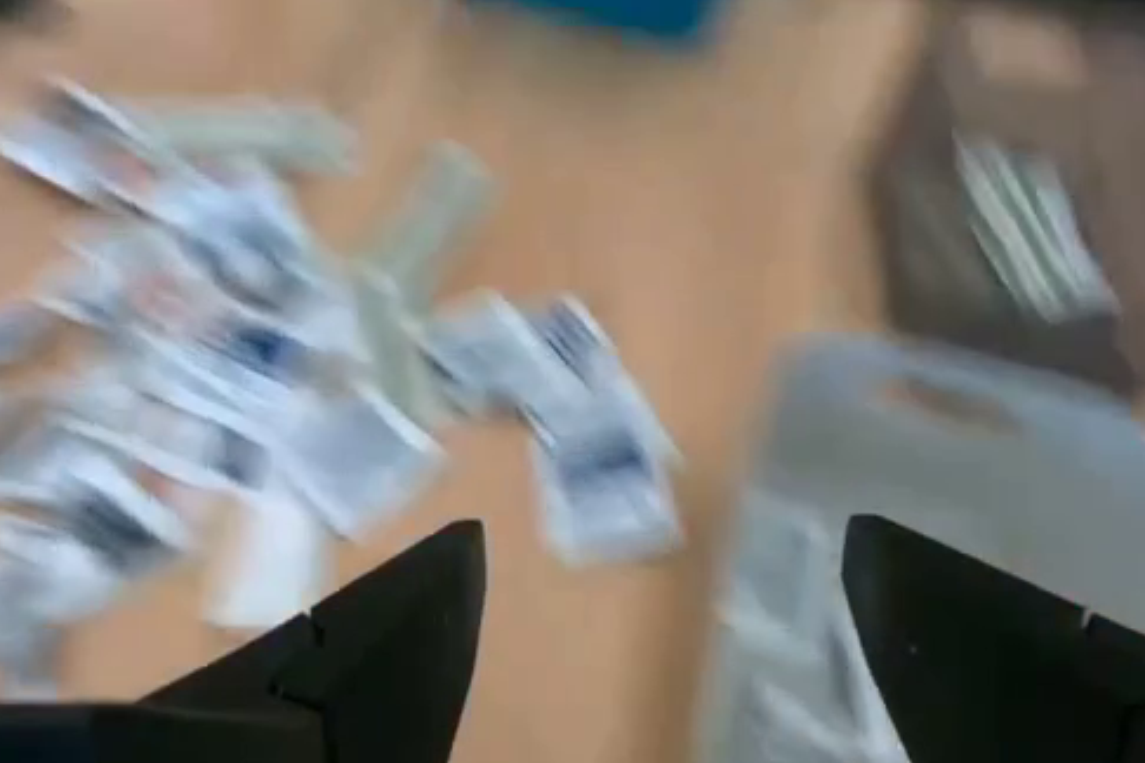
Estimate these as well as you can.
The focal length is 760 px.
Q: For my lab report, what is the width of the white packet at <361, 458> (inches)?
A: 2 inches
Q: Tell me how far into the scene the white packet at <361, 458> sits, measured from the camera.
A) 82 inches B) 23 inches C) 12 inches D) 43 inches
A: C
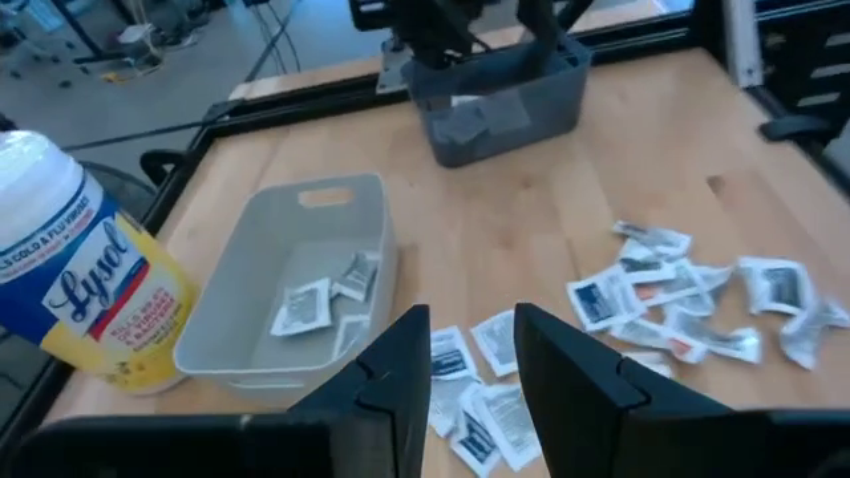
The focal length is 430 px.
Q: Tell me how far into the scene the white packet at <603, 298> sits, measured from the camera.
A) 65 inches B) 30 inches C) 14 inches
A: C
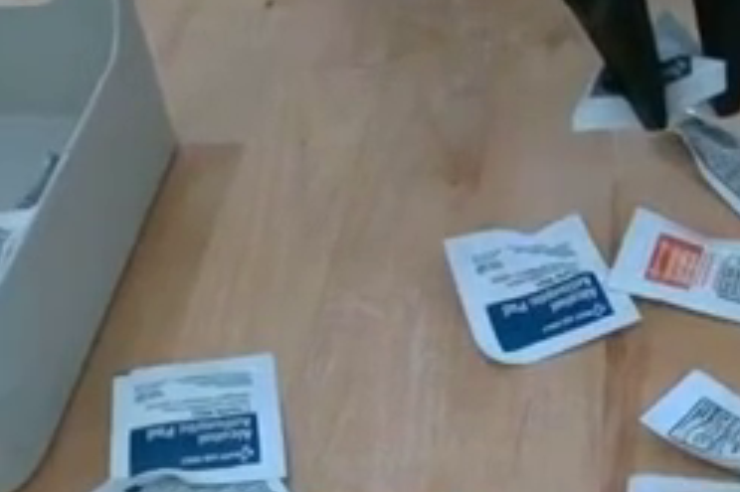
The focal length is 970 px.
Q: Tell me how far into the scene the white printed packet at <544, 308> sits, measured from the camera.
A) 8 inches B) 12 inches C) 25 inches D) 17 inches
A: B
